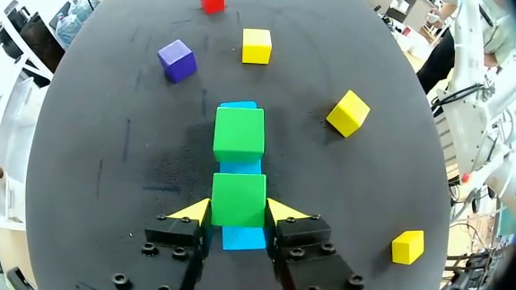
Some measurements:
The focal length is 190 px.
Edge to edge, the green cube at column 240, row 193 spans 2.9 cm.
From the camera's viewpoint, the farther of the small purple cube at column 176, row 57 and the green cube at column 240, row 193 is the small purple cube.
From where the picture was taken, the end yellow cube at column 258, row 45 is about 18.4 cm away.
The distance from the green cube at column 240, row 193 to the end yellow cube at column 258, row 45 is 15.2 cm.
